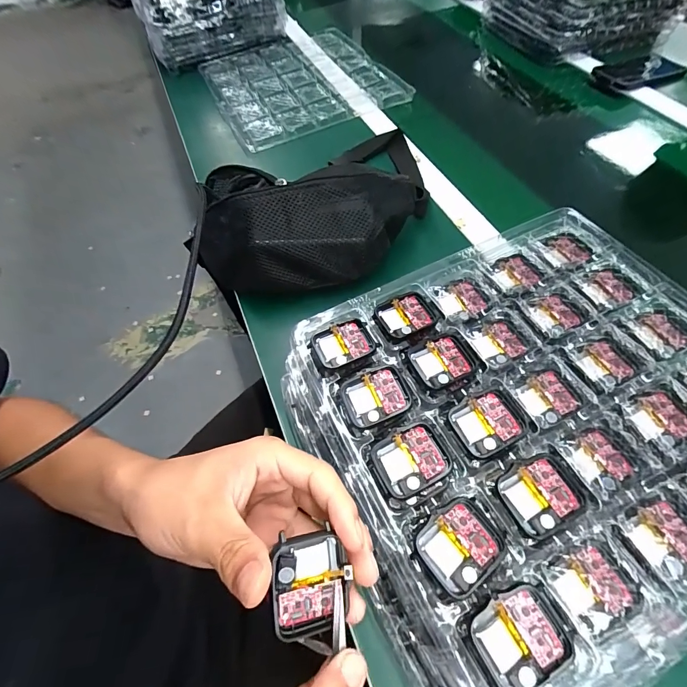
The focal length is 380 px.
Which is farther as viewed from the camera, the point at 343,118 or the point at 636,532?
the point at 343,118

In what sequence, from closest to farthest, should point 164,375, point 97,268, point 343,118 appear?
point 343,118 → point 164,375 → point 97,268

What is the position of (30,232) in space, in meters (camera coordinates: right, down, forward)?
(-1.307, -0.465, 1.570)

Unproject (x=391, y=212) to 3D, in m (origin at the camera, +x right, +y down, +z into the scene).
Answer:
(0.056, -0.152, 0.437)

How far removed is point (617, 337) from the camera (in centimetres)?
28.2

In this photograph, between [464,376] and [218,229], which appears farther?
[218,229]

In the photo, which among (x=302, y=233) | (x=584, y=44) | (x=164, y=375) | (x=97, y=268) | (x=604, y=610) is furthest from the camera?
(x=97, y=268)

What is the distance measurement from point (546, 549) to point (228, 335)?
3.903ft

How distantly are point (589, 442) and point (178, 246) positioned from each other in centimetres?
148.6

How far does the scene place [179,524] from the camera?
190 mm

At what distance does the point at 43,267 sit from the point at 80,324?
0.341 metres

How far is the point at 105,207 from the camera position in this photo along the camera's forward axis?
1692 mm

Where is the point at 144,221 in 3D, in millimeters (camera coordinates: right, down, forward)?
(-822, -504, 1557)

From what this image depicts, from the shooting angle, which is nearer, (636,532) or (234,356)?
(636,532)

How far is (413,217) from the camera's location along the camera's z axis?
48.9 centimetres

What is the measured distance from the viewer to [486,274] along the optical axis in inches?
12.82

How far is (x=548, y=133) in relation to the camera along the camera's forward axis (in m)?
0.857

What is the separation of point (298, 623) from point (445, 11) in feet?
4.164

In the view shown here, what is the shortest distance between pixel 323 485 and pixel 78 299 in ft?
5.106

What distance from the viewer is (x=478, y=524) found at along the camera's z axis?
210 millimetres

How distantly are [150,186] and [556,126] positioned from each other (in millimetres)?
1599

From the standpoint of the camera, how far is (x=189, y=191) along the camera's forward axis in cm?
169.6

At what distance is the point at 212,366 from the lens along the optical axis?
1.236m
